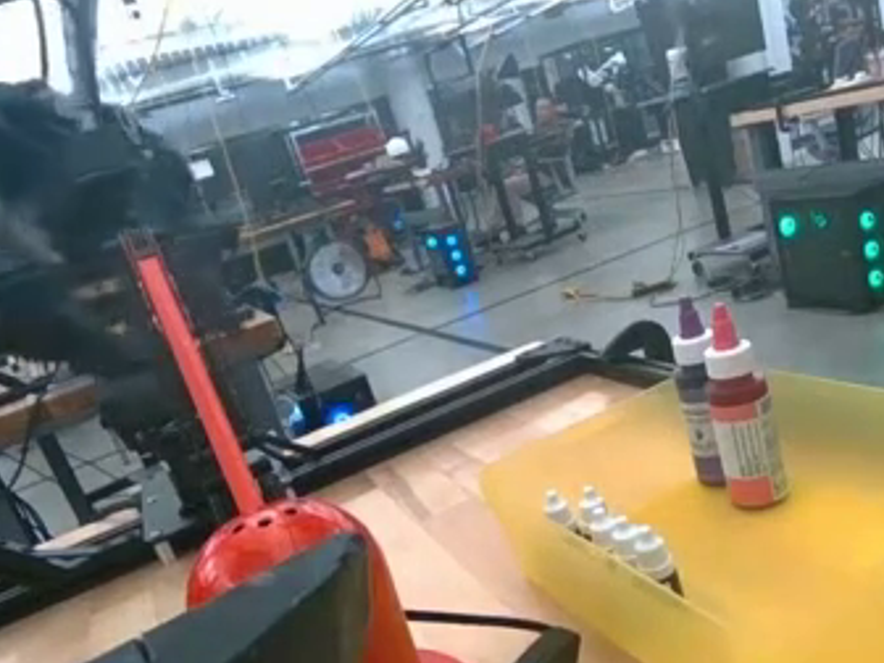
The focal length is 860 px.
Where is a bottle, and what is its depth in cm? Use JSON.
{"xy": [740, 406], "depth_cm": 48.2}
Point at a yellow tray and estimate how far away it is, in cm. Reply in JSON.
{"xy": [777, 645], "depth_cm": 29.9}
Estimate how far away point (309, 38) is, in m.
4.095
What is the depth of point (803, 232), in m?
3.390
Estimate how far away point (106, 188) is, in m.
0.507
